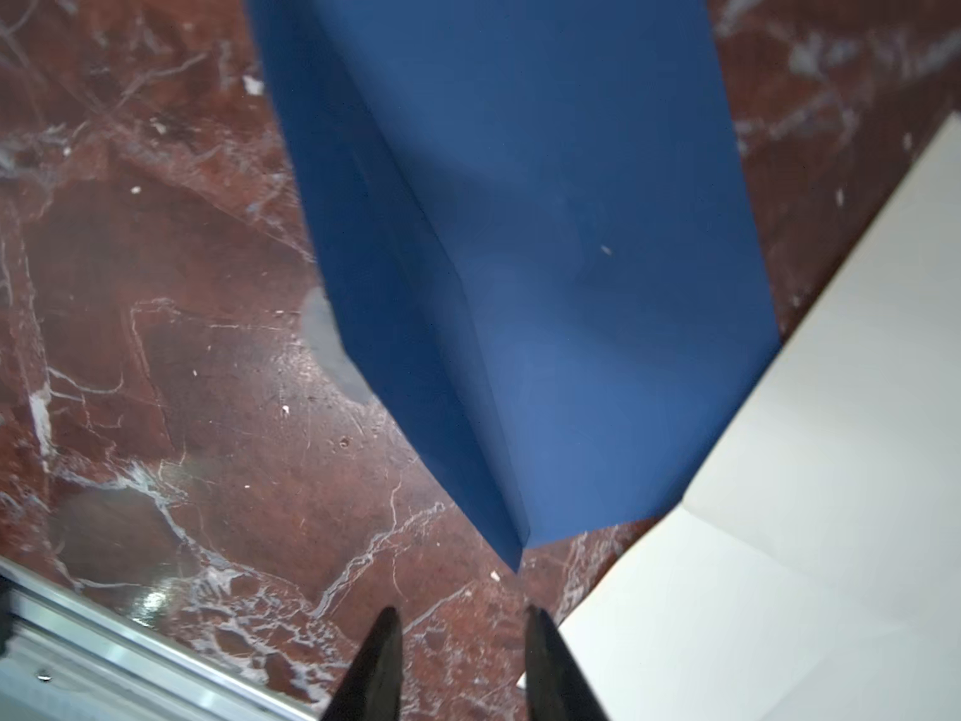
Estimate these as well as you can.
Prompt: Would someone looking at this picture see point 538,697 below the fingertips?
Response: Yes

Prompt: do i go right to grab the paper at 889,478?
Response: Yes

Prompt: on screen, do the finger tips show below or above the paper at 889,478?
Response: Below

